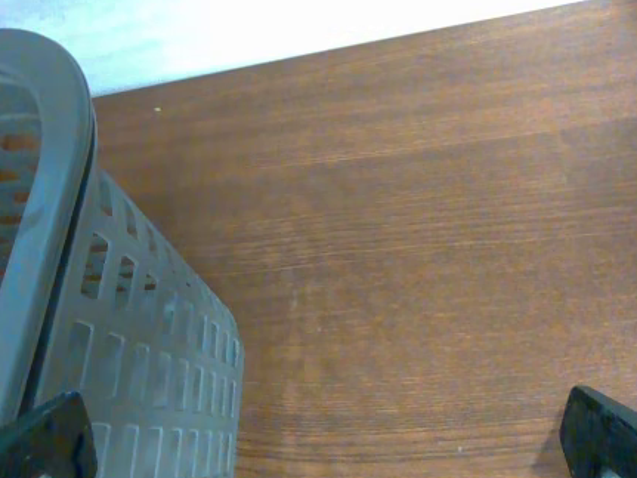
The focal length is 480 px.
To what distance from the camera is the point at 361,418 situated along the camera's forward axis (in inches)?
14.76

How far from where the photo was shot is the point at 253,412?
1.310 ft

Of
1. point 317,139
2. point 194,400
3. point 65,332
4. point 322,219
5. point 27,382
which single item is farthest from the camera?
point 317,139

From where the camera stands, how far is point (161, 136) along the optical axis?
0.56 meters

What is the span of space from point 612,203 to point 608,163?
3.9 centimetres

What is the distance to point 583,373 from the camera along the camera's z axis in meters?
0.35

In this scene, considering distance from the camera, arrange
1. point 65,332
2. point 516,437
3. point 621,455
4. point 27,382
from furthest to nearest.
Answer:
point 516,437, point 65,332, point 27,382, point 621,455

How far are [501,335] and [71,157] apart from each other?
0.33m

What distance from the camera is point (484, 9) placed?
49.7 cm

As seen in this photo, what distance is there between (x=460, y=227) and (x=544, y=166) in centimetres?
9.4

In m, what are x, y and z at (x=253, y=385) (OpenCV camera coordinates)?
(-0.055, 0.125, 0.409)

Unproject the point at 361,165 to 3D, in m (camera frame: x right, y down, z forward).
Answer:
(0.042, -0.072, 0.471)

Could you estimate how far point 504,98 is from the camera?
1.507ft

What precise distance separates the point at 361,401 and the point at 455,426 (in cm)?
7.4

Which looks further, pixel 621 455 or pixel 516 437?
pixel 516 437

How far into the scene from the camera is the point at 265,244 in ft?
1.52

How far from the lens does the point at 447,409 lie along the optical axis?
0.36 m

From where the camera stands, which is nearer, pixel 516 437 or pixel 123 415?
pixel 123 415

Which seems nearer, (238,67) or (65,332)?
(65,332)

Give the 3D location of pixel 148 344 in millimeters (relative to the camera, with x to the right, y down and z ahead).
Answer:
(-86, 53, 245)

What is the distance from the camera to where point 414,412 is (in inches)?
14.42

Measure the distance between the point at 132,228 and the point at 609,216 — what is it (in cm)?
36.4

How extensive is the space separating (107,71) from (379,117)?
342 mm
